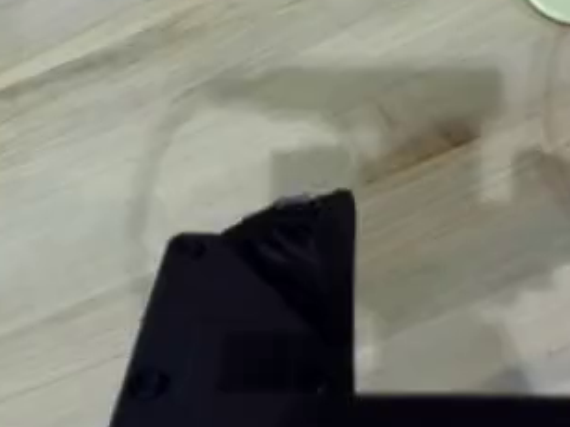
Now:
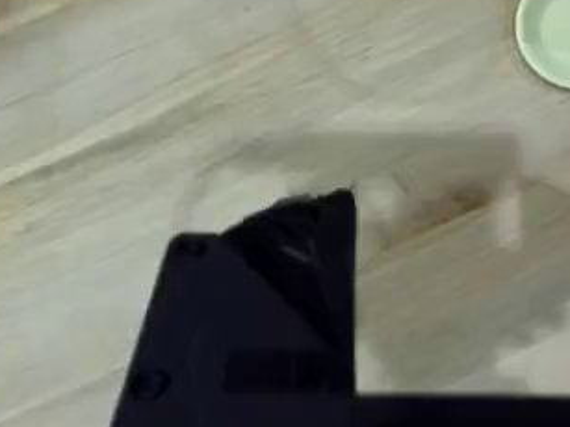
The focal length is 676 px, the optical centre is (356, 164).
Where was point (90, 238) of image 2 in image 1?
[59, 163]
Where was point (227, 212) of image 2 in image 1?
[205, 141]
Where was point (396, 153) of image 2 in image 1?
[382, 84]
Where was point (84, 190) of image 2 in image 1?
[52, 113]
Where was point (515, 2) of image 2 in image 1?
out of view
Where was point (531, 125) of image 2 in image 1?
[524, 60]
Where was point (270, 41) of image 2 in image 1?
out of view
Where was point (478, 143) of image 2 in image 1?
[467, 77]
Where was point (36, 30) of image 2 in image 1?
out of view
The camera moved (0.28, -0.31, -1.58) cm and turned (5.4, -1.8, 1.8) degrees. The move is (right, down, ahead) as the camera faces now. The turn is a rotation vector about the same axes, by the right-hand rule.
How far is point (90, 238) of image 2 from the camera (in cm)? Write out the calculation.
Same point in image 1: (59, 163)
Lens distortion: small
Corrected for the turn = (59, 163) rotated by (-5.4, 1.8, -1.8) degrees = (84, 235)
Shift in x = 84 - 90 = -6 px, too small to triangulate
Depth ≈ 42.8 cm
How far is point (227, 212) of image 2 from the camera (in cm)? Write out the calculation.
Same point in image 1: (205, 141)
Lens distortion: small
Corrected for the turn = (205, 141) rotated by (-5.4, 1.8, -1.8) degrees = (227, 209)
Shift in y = 209 - 212 = -3 px, too small to triangulate
Depth ≈ 42.8 cm
